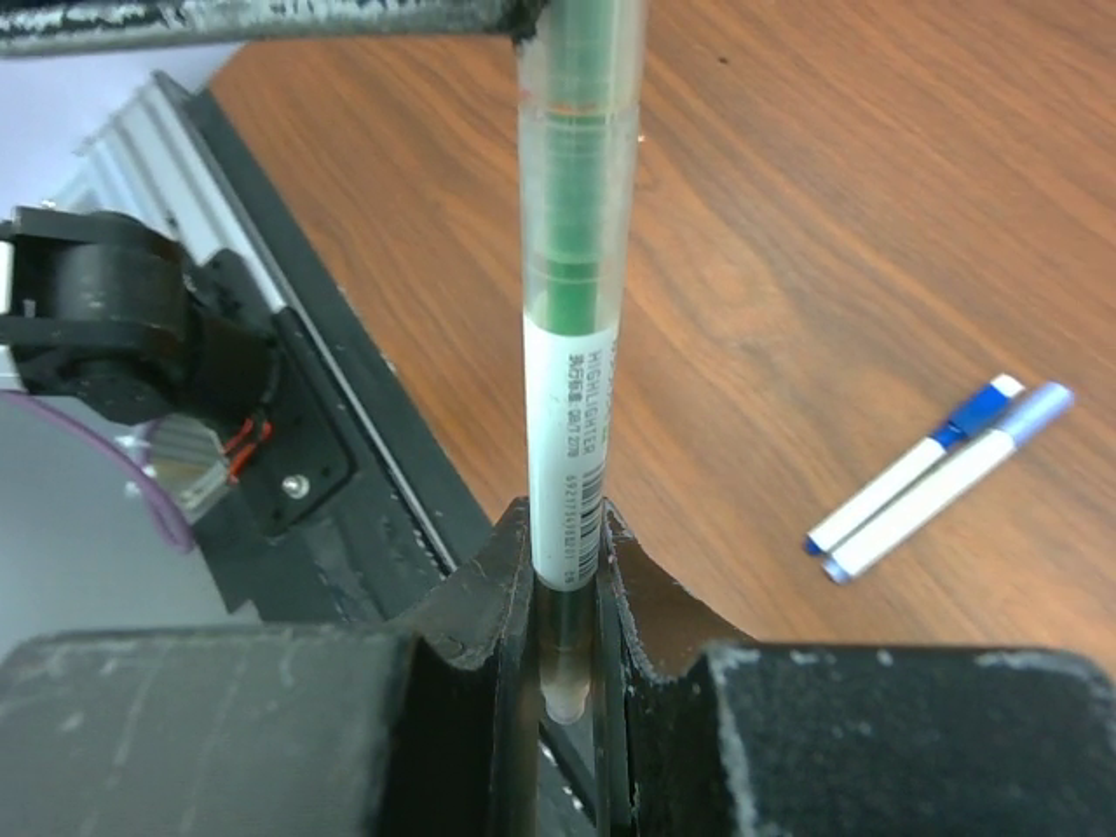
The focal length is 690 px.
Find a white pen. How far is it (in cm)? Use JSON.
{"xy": [1052, 400], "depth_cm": 27.9}
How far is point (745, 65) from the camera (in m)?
0.37
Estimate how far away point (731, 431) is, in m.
0.33
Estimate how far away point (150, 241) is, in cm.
32.1
